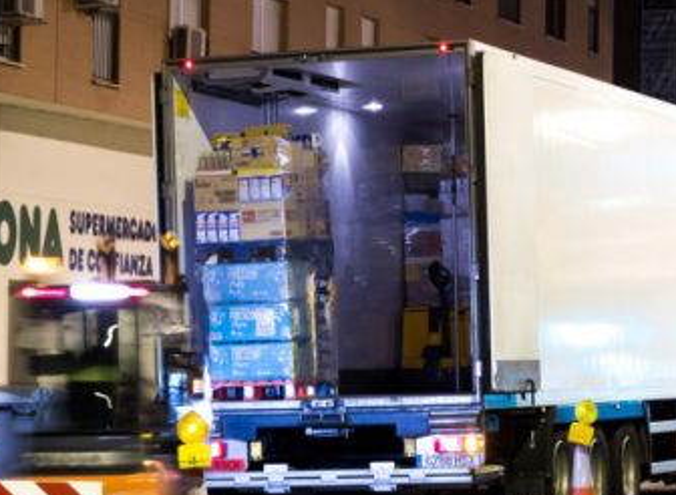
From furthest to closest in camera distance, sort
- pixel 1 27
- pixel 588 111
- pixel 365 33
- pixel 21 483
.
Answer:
pixel 365 33 → pixel 1 27 → pixel 588 111 → pixel 21 483

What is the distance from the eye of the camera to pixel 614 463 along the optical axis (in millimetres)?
24292

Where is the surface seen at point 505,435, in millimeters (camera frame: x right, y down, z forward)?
(1482, 1660, 22172)

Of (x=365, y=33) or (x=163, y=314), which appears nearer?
(x=163, y=314)

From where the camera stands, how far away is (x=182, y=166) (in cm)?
2210

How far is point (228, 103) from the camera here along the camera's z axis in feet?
73.6

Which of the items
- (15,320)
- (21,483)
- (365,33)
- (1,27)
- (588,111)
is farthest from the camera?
(365,33)

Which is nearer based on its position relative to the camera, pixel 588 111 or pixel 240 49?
pixel 588 111

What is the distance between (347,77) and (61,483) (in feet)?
25.7

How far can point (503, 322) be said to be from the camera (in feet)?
69.1

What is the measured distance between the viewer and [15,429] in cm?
1882

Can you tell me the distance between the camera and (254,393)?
21.8 m

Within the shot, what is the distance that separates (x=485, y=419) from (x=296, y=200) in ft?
8.48

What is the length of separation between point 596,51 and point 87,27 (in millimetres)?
20195

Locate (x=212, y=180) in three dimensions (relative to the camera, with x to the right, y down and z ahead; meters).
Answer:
(-1.11, -0.59, 22.00)

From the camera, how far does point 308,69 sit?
21.7 meters

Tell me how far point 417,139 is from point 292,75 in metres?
1.32

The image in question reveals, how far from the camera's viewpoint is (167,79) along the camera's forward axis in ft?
72.7

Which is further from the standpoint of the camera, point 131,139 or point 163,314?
point 131,139

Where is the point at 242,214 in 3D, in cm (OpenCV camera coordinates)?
(-84, -29, 2188)

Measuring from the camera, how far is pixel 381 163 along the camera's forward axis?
22488 millimetres

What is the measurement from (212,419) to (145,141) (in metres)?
16.1

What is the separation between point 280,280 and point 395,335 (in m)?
1.27
